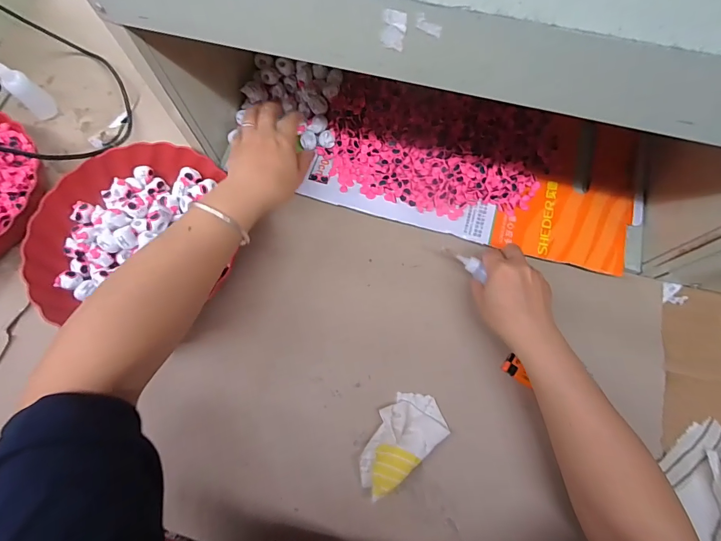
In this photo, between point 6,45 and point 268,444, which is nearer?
point 268,444

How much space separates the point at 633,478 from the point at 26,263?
644 mm

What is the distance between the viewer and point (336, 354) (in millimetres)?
425

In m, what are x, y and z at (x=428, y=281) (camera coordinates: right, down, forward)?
(0.085, 0.014, 0.455)

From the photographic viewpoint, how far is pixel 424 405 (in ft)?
1.32

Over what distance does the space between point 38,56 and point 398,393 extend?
754 millimetres

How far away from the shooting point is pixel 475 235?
1.513 feet

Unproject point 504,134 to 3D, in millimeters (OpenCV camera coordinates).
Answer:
(191, -180, 486)

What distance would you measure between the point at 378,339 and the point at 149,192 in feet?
1.13

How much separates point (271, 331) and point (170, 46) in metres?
0.31

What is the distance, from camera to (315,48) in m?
0.27

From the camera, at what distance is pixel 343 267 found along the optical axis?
1.504 ft

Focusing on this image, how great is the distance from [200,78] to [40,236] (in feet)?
0.88

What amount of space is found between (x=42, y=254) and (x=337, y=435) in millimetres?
407

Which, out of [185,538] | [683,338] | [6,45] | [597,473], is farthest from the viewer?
[6,45]

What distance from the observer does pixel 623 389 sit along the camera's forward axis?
0.41 meters

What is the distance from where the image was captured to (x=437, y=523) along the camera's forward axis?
37.1cm

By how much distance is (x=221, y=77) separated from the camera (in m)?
0.46

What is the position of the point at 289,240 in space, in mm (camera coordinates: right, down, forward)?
(-89, -38, 462)

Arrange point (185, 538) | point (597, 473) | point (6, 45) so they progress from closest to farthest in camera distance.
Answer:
point (597, 473) < point (185, 538) < point (6, 45)

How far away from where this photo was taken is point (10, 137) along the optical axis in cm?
49.7

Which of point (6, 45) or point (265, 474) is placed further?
point (6, 45)

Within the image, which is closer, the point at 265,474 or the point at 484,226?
the point at 265,474
